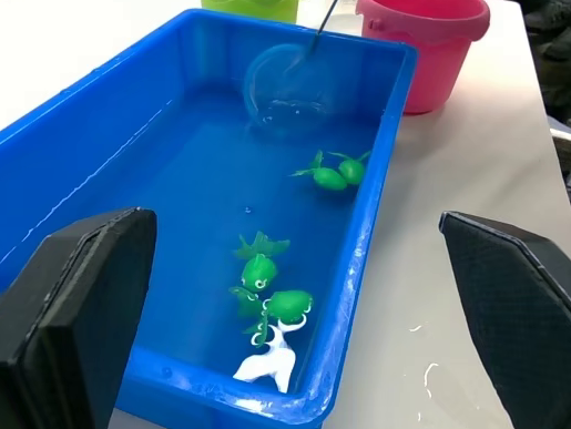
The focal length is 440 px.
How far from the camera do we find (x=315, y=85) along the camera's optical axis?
34.0 cm

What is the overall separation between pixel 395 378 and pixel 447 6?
365 mm

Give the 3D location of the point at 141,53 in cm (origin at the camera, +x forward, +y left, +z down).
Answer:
(29.3, 9.9, -11.0)

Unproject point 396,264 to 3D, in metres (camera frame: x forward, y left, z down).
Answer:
(0.264, -0.066, 0.030)

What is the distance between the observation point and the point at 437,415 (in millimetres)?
204

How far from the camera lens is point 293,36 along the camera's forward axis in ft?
1.08

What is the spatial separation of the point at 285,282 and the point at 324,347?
3.70 inches

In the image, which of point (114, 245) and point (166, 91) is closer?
point (114, 245)

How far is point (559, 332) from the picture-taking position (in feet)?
0.21

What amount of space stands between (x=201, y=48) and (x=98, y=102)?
12.1cm

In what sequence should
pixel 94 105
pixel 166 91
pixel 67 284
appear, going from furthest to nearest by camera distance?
pixel 166 91 → pixel 94 105 → pixel 67 284

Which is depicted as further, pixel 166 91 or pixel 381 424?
pixel 166 91

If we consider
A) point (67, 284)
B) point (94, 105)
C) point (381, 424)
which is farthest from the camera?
point (94, 105)

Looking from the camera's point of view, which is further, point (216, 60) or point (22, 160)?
point (216, 60)

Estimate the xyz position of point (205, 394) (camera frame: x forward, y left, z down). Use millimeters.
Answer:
(131, 24, 53)

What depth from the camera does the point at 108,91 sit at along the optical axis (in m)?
0.27

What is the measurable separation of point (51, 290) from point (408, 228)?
0.26 meters

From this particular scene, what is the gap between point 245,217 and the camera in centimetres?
27.3

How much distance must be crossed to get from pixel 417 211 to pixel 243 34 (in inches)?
7.57

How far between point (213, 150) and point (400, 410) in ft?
0.71

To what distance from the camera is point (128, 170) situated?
0.968 ft

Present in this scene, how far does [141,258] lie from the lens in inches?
3.57

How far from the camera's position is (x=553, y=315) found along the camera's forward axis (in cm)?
6.5
